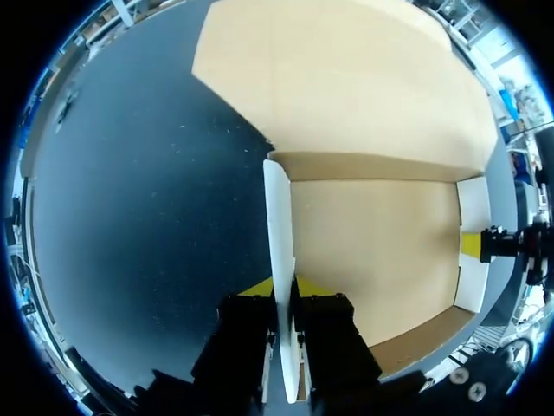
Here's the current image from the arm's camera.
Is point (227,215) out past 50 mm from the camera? yes
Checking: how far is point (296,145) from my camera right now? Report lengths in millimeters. 115 mm
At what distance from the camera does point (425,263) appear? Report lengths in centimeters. 12.2 cm
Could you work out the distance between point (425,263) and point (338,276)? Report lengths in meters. 0.089 m
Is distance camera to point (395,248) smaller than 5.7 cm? no
